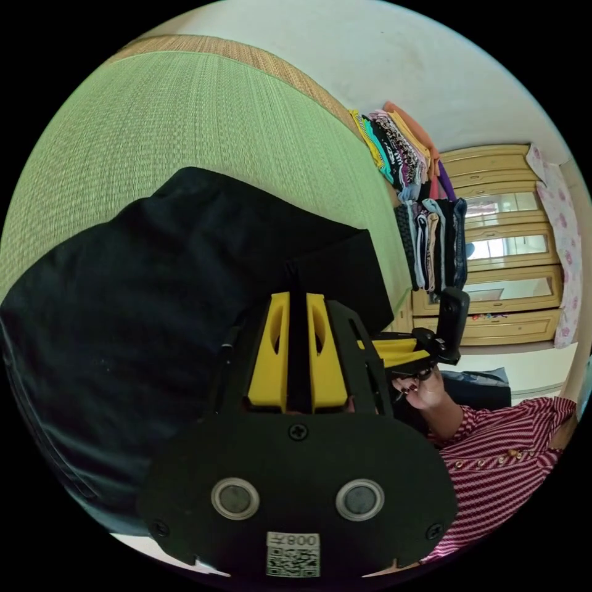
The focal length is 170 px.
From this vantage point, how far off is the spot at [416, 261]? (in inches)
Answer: roughly 25.0 inches
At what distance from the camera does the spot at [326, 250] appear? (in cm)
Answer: roughly 23.3 centimetres
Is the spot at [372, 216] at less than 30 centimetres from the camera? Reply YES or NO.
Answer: NO
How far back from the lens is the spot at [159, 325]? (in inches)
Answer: roughly 3.7 inches
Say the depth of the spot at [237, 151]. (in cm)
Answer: roughly 14.6 centimetres
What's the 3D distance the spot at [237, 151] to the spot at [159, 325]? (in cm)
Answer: roughly 19.8 centimetres
